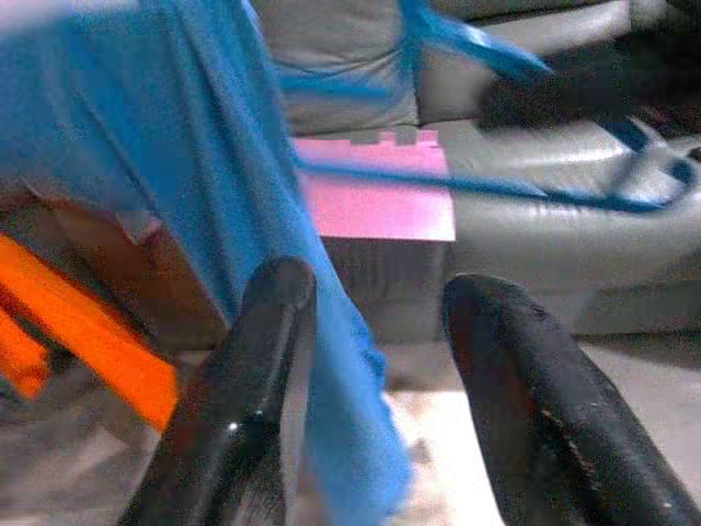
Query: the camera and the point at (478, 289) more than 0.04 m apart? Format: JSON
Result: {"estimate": true}
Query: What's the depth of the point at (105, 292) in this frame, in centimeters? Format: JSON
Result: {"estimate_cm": 92.9}
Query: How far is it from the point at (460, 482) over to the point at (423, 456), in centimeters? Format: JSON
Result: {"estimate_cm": 8.0}
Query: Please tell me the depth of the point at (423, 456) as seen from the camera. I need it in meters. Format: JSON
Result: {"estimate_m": 0.845}
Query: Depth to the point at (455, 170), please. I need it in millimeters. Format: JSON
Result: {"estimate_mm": 882}
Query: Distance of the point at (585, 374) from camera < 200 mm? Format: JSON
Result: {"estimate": true}
